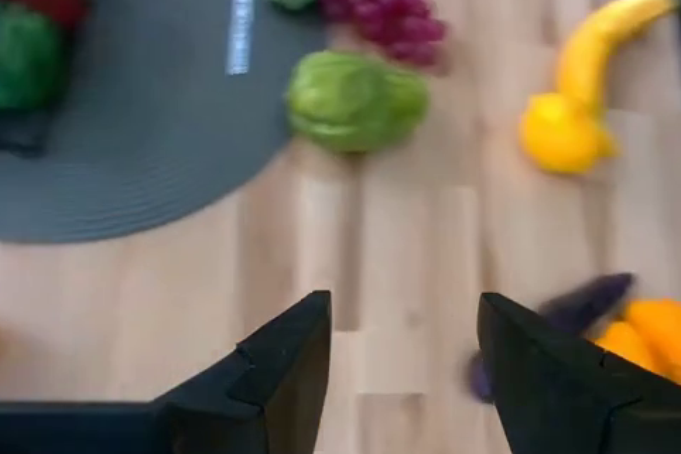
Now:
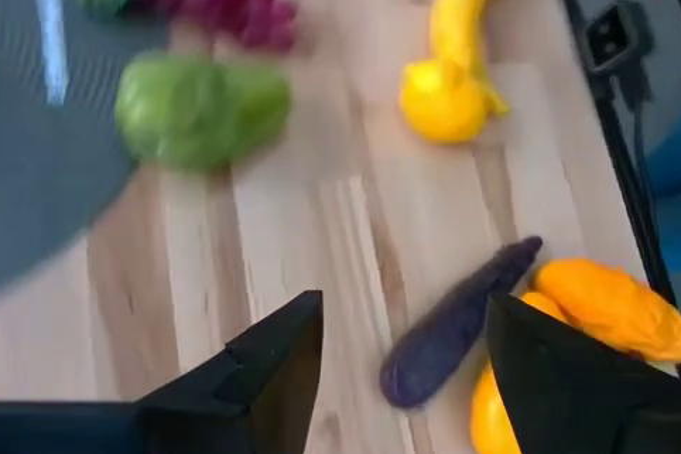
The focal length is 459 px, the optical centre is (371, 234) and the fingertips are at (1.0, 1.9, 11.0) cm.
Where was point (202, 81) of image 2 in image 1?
[368, 78]
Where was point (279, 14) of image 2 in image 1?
[433, 32]
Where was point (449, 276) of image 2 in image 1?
[542, 292]
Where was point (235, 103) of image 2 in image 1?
[387, 103]
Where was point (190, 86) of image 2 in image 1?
[357, 81]
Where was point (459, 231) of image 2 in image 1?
[557, 254]
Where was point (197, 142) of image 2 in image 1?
[350, 129]
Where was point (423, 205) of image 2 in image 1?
[527, 224]
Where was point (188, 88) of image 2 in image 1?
[356, 82]
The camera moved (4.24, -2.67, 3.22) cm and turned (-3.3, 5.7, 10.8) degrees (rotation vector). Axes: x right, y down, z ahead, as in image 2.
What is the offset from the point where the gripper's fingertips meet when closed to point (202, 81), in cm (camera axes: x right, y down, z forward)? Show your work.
In image 1: (368, 78)
Lens distortion: small
Without the rotation = (368, 78) rotated by (3.3, -5.7, -10.8) degrees = (289, 54)
Shift in x = 289 - 202 = 87 px
Pixels from centre = 289 - 371 = -82 px
Depth = (focal length * move right - pixels from centre * move ahead) / shift = (459 * 4.24 - (-82) * 3.22) / 87 = (1946.16 - (-264.04)) / 87 = 2210.2 / 87 = 25.4 cm
Right of the camera = (x - centre x) * depth / focal length = (202 - 371) * 25.4 / 459 = -9.4 cm
Down from the camera = (y - centre y) * depth / focal length = (81 - 234) * 25.4 / 459 = -8.5 cm
Offset = (right, down, depth) - fingertips = (-9.4, -8.5, 25.4) - (1.0, 1.9, 11.0) = (-10.4, -10.4, 14.4) cm
Would closing now pinch that exact spot? no
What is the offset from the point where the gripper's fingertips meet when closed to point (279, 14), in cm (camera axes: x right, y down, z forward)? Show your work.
In image 1: (433, 32)
Lens distortion: small
Without the rotation = (433, 32) rotated by (3.3, -5.7, -10.8) degrees = (346, -3)
Shift in x = 346 - 279 = 67 px
Pixels from centre = 346 - 371 = -25 px
Depth = (focal length * move right - pixels from centre * move ahead) / shift = (459 * 4.24 - (-25) * 3.22) / 67 = (1946.16 - (-80.5)) / 67 = 2026.66 / 67 = 30.2 cm
Right of the camera = (x - centre x) * depth / focal length = (279 - 371) * 30.2 / 459 = -6.1 cm
Down from the camera = (y - centre y) * depth / focal length = (14 - 234) * 30.2 / 459 = -14.5 cm
Offset = (right, down, depth) - fingertips = (-6.1, -14.5, 30.2) - (1.0, 1.9, 11.0) = (-7.1, -16.4, 19.2) cm
Would closing now pinch that exact spot? no
